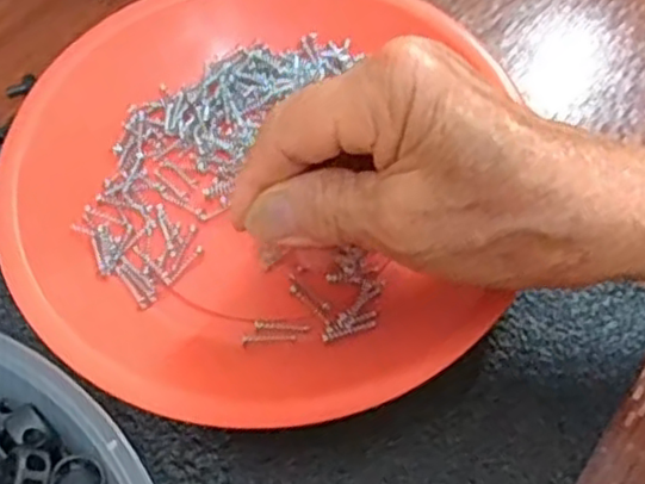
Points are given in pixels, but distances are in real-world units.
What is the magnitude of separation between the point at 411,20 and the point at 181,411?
0.183 m

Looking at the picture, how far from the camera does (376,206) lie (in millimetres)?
219

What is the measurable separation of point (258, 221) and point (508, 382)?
102 millimetres

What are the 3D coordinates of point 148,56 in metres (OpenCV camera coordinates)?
(-0.073, -0.077, 0.322)

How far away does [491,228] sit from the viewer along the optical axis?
210mm

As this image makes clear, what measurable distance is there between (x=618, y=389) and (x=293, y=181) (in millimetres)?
131

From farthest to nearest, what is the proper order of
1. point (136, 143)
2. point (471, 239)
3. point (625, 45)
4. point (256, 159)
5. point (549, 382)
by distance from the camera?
point (625, 45)
point (136, 143)
point (549, 382)
point (256, 159)
point (471, 239)

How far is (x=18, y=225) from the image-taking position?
27.5 cm

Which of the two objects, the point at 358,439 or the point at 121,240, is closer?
the point at 358,439

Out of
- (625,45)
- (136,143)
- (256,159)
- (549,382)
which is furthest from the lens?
(625,45)

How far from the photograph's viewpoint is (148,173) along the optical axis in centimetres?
31.0

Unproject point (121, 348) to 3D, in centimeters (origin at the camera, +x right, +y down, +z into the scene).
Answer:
(-6.7, 3.6, 25.6)

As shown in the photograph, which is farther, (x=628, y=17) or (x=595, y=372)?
(x=628, y=17)

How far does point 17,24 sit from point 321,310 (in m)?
0.225

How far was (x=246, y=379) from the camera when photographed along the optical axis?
0.840 ft

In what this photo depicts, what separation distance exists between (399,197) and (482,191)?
0.022 meters

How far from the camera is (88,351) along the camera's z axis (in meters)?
0.251

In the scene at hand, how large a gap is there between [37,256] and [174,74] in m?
0.102

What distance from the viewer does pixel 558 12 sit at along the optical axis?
372 millimetres

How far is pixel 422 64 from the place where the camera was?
8.29 inches

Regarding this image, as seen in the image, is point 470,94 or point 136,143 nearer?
point 470,94

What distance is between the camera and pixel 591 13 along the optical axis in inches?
14.56

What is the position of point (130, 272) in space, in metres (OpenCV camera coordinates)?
(-0.072, 0.011, 0.291)
